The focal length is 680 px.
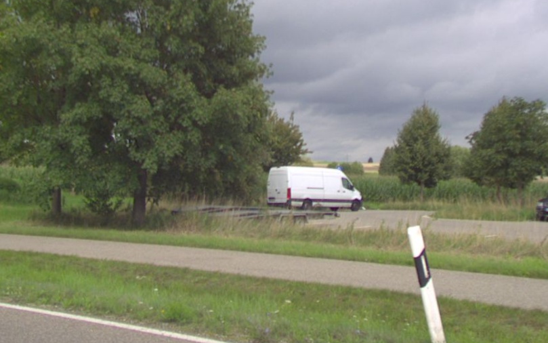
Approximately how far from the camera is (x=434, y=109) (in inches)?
1938

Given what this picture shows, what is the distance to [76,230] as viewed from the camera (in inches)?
749

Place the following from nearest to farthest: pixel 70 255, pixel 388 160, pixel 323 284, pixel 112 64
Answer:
pixel 323 284, pixel 70 255, pixel 112 64, pixel 388 160

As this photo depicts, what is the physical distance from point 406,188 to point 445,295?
166 ft

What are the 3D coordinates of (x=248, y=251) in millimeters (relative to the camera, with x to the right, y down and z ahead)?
(-555, 1614, 14077)

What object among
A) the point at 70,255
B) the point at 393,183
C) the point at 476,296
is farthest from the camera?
the point at 393,183

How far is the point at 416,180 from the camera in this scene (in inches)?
1958

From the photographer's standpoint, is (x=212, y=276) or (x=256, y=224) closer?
(x=212, y=276)

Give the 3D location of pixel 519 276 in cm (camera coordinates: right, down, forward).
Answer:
(371, 156, 1071)

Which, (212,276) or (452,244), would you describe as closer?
(212,276)

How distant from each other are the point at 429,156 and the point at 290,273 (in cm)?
3838

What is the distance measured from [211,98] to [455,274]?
10166 mm

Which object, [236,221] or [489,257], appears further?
[236,221]

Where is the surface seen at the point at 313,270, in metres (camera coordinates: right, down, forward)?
(0.63, 1.59, 11.23)

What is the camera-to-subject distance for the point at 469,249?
14652 millimetres

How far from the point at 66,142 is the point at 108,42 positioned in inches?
105

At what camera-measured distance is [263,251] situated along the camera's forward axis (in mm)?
13937

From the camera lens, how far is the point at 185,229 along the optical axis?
18487mm

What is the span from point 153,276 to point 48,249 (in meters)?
4.22

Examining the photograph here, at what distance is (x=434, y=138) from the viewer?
49.3 m

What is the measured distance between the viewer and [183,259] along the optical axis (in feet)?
41.1

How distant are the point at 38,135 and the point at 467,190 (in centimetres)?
4839

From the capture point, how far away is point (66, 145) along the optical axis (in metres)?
18.3
